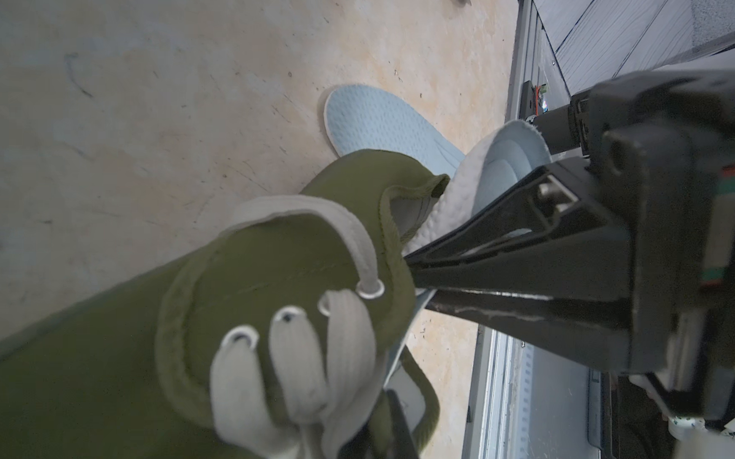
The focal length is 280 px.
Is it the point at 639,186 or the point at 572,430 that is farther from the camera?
the point at 572,430

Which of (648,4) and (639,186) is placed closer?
(639,186)

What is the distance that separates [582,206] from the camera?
0.303ft

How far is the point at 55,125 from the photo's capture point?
0.111m

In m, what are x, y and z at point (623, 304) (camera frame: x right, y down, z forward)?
(0.077, 0.021, 0.085)

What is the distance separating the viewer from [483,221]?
4.82 inches

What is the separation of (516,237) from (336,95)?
0.507 ft

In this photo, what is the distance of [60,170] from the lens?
110mm

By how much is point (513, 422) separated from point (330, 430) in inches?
14.14

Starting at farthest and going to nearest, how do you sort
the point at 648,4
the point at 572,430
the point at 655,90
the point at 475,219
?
the point at 648,4
the point at 572,430
the point at 475,219
the point at 655,90

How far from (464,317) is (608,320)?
47 mm

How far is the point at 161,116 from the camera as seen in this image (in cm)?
13.4

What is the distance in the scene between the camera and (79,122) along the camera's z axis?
11.5 centimetres

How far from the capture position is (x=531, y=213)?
11.9 centimetres

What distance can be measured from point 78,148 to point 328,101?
0.133m

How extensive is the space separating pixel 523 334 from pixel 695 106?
7.9cm

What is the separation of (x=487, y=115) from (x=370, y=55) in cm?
20.6

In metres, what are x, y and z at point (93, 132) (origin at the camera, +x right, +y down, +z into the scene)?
(-0.113, -0.037, 0.118)

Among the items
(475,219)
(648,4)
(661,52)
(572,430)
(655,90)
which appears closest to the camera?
(655,90)

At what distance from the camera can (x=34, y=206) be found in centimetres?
10.5

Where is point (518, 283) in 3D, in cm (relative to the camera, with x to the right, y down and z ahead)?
(5.1, 1.7, 9.5)

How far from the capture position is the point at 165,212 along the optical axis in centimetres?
13.1

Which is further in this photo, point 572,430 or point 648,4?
point 648,4
